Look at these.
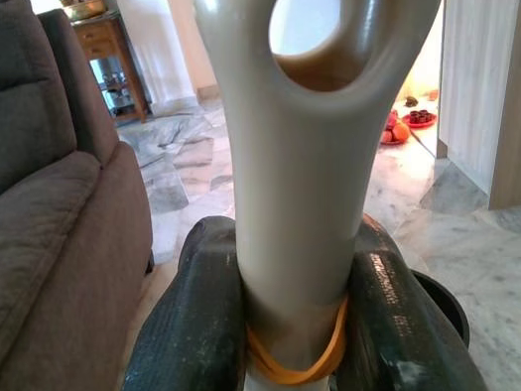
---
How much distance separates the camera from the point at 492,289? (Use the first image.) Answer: 105.2 cm
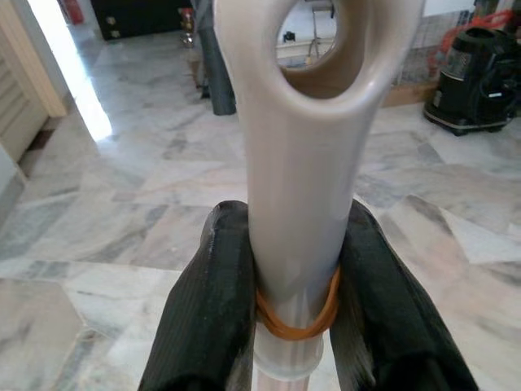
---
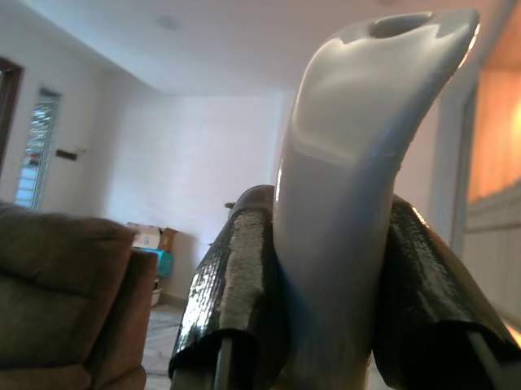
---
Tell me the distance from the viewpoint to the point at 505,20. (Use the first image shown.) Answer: 108.8 cm
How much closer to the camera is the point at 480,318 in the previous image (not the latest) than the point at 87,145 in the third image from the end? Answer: 15.6 cm
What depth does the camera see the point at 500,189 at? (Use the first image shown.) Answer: 128.7 cm
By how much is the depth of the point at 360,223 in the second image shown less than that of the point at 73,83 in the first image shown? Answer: 93.9 cm
